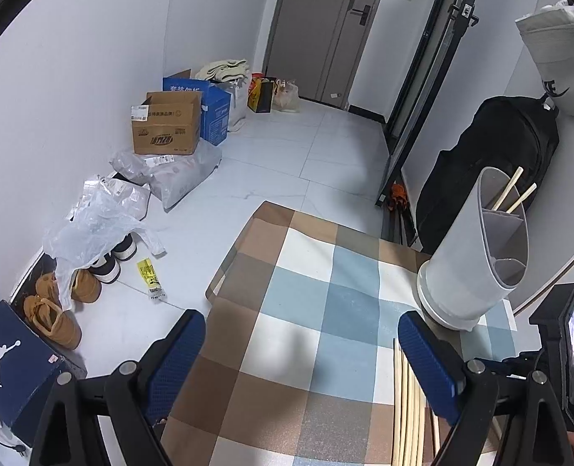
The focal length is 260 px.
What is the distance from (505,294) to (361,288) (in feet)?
0.56

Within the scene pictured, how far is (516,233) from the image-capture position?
0.713 ft

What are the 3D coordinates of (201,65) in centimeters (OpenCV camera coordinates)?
(-51.2, -99.0, 121.7)

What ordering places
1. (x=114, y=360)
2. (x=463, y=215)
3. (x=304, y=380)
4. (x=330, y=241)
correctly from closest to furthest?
(x=304, y=380), (x=463, y=215), (x=330, y=241), (x=114, y=360)

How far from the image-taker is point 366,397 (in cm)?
19.1

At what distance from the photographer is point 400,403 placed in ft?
0.61

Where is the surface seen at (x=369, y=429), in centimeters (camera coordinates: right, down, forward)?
(7.0, 17.2, 16.7)

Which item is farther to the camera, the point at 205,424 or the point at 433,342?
the point at 205,424

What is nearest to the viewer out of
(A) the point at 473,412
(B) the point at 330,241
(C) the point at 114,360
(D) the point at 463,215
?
(A) the point at 473,412

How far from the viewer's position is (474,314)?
226mm

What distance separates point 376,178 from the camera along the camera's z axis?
133.7 centimetres

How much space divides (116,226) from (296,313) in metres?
0.62

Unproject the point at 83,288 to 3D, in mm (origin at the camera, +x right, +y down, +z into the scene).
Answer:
(-565, 144, 531)

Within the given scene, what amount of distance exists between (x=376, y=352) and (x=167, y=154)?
3.231 ft

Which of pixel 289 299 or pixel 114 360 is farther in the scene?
pixel 114 360

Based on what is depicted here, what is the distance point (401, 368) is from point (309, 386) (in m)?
0.10

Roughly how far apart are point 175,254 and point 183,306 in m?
0.18

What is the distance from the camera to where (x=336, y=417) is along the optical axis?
0.574ft

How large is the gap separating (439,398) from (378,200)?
3.653 feet

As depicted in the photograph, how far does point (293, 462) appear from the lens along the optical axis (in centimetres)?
14.1

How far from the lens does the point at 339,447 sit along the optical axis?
15.4 cm

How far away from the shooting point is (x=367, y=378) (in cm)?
20.4

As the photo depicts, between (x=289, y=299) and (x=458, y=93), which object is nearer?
(x=289, y=299)
